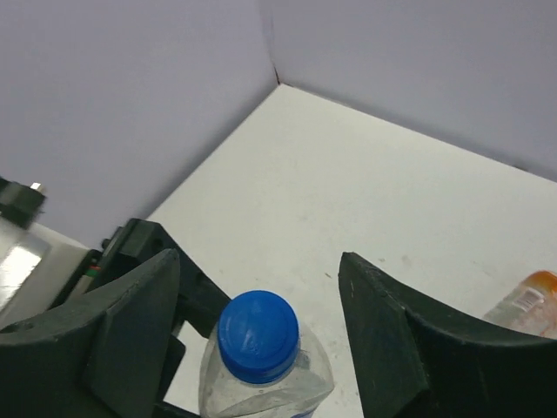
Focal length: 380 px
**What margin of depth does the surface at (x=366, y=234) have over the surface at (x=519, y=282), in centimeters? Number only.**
9.7

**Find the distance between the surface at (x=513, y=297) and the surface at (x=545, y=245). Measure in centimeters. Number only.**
13.7

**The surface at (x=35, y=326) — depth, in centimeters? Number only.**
6.9

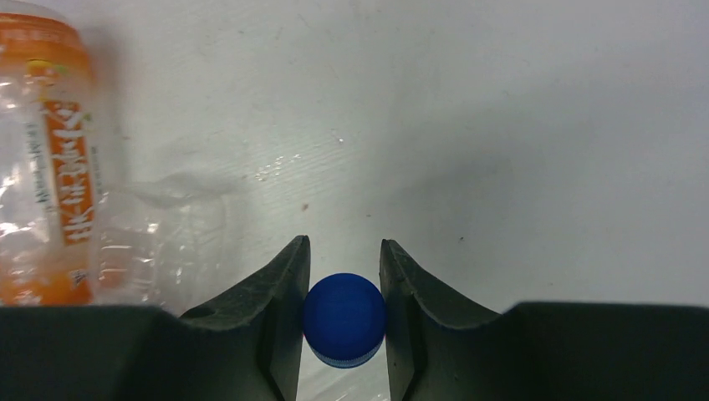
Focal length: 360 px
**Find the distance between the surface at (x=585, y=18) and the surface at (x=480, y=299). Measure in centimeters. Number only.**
19.0

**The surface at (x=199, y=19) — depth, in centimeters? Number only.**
23.4

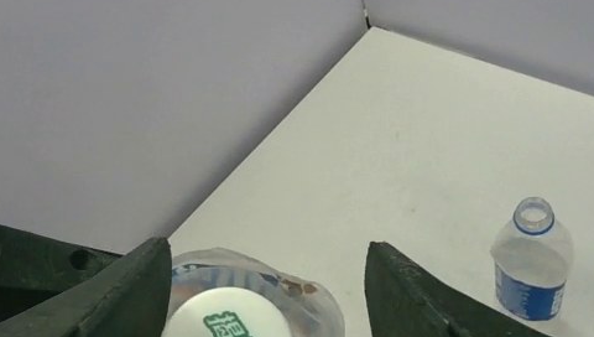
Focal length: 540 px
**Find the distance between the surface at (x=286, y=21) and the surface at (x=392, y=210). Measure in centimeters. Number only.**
33.8

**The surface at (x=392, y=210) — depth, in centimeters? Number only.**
74.5

